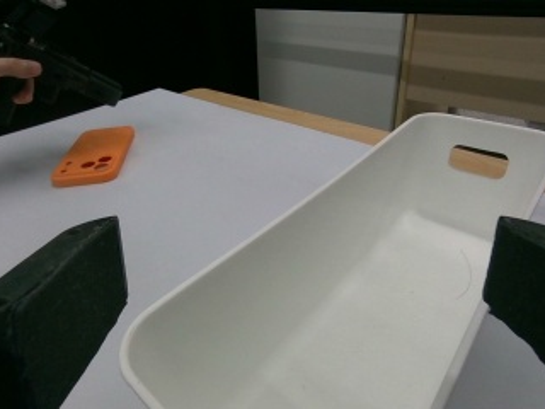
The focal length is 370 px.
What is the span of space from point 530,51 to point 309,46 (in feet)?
2.692

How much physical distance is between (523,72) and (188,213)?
130.8cm

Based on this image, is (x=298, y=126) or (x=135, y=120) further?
(x=135, y=120)

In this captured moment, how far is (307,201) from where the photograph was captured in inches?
7.72

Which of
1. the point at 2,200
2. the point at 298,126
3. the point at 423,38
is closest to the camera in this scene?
the point at 2,200

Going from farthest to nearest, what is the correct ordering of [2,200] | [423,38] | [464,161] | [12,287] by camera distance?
[423,38], [464,161], [2,200], [12,287]

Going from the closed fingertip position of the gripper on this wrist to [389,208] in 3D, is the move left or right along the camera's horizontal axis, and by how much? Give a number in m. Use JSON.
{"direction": "right", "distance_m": 0.085}

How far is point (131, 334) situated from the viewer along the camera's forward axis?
0.131 metres

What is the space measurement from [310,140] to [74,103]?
0.944 metres

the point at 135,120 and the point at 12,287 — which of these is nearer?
the point at 12,287

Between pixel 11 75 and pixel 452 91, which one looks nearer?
pixel 11 75

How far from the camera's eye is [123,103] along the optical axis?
2.232 feet

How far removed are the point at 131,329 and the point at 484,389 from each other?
0.186 meters

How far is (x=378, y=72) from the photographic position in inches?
58.61

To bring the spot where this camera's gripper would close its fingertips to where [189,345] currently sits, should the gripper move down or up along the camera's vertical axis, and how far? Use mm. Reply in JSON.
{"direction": "down", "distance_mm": 54}

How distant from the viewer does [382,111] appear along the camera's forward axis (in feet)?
5.136

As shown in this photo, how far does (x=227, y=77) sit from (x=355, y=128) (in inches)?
44.70

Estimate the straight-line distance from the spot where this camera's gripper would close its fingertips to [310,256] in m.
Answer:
0.111

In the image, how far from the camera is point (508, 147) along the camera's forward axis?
0.261 m

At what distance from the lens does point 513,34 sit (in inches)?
46.45

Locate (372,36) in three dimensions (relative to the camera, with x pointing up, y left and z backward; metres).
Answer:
(0.652, -0.387, -1.434)

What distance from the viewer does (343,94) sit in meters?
1.634

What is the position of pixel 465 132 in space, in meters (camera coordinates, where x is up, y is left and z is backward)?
(0.054, -0.145, -0.277)

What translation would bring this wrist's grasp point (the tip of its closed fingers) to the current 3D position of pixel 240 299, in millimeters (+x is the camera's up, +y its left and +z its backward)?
(-39, 23, -66)

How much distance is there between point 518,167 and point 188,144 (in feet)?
1.249

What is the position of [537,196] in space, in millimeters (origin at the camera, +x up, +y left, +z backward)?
(4, -135, -187)

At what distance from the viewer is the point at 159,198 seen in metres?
0.387
